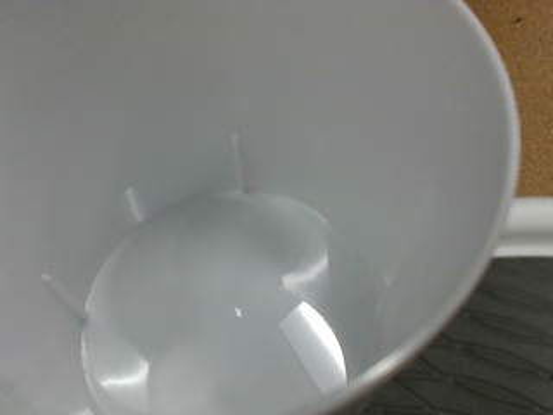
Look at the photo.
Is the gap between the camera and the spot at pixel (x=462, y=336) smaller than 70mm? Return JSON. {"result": false}
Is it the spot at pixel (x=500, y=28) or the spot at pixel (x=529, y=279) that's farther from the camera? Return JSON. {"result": "spot at pixel (x=500, y=28)"}
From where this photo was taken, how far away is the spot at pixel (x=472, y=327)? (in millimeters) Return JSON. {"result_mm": 159}
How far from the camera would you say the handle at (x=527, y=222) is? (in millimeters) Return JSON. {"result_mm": 165}
